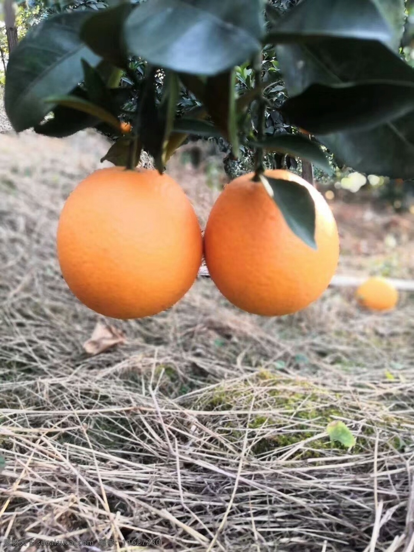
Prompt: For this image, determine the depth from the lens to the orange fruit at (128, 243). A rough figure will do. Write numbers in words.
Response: forty-two centimetres

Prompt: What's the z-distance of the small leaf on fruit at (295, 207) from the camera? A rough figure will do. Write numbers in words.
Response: forty-one centimetres

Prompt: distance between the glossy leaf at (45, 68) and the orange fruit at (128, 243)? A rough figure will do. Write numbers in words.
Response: eleven centimetres

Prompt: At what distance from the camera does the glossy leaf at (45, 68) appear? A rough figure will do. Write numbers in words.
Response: forty-three centimetres

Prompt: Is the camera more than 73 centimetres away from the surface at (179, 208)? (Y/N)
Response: N

